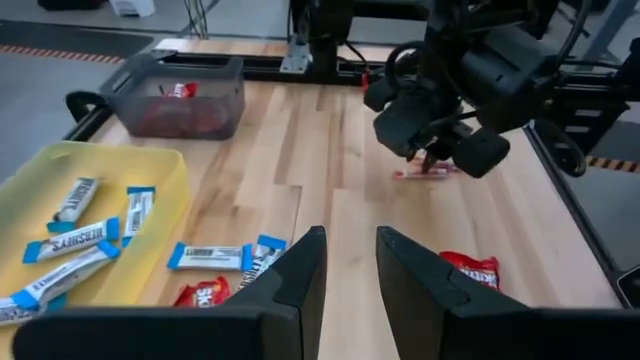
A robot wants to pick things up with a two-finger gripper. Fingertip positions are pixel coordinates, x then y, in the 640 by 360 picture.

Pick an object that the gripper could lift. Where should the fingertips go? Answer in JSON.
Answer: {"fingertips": [[226, 282], [230, 242]]}

